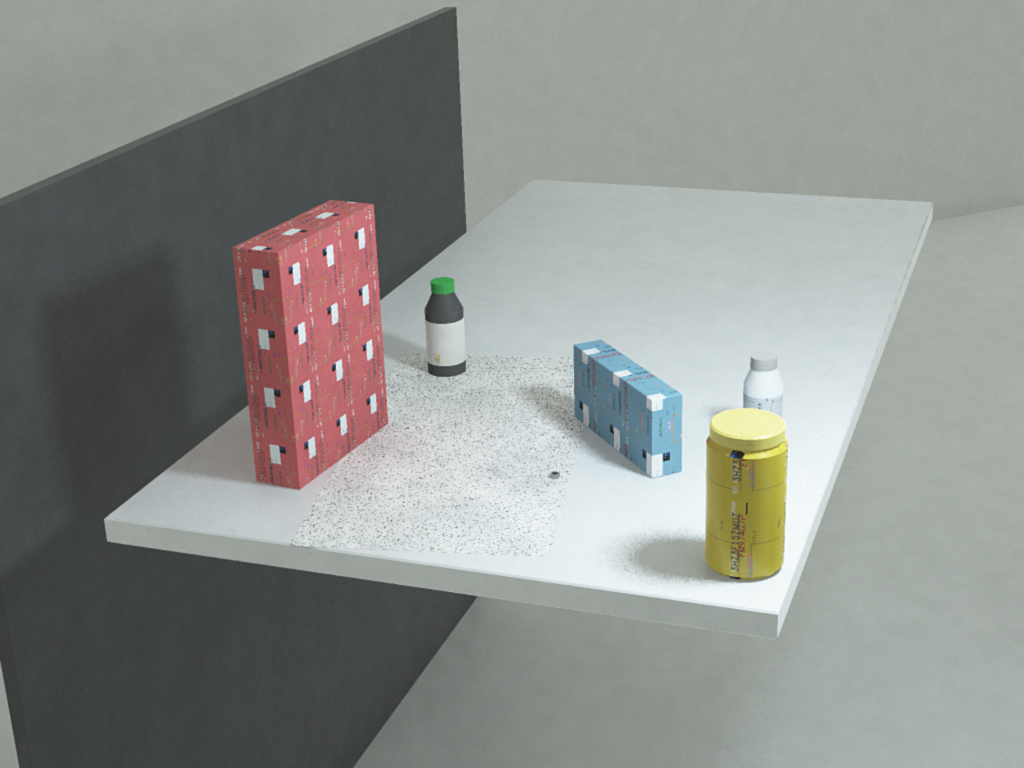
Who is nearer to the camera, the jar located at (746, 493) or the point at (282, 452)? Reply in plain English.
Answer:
The jar located at (746, 493) is nearer.
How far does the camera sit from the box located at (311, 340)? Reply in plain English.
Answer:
1.71 meters, roughly.
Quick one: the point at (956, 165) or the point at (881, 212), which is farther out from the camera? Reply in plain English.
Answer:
The point at (956, 165) is farther.
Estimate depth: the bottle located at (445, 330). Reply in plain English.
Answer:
Close to 2.00 meters.
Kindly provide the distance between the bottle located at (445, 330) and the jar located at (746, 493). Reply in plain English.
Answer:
I'd say 0.63 meters.
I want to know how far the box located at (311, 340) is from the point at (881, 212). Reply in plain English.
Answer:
Looks like 1.27 meters.
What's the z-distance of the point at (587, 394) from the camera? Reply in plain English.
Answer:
The depth is 1.84 meters.
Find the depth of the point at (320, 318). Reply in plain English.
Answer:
Its depth is about 1.72 meters.
